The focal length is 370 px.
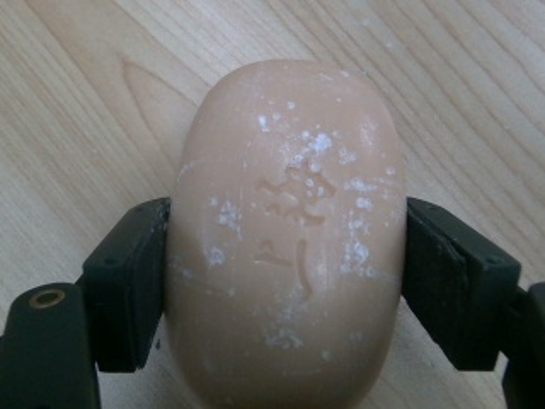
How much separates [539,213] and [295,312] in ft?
0.286

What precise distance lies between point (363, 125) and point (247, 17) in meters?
0.061

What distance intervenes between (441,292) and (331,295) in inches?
0.93

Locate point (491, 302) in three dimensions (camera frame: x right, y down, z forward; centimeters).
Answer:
(3.9, 1.8, 6.9)

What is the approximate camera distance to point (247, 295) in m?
0.070

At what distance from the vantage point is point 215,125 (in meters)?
0.080

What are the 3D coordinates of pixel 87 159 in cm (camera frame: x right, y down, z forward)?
(-5.6, -1.4, 10.9)

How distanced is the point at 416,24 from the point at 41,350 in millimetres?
128

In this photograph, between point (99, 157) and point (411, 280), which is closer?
point (411, 280)

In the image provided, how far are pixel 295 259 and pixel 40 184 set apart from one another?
8.5cm

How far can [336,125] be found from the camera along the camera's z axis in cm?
7.8

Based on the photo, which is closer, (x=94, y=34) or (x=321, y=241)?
(x=321, y=241)

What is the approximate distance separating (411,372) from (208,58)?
0.110m

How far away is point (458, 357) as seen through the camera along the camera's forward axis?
0.072 m

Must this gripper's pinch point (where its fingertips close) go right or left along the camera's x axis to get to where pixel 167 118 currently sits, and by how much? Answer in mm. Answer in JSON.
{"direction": "left", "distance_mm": 35}

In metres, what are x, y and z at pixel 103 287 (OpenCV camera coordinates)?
(-0.030, 0.015, 0.064)

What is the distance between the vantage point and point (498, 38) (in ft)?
0.387

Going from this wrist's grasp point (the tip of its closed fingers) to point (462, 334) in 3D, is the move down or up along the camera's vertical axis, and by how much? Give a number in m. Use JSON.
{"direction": "down", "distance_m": 0.018}

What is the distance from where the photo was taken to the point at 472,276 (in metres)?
0.069

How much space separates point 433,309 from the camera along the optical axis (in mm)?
79

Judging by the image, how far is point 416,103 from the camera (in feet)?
0.376

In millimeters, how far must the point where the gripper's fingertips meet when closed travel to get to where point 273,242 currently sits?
42

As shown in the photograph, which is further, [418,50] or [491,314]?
[418,50]

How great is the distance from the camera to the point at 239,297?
0.070m

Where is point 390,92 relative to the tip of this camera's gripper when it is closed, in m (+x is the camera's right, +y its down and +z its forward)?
(0.033, -0.041, 0.002)
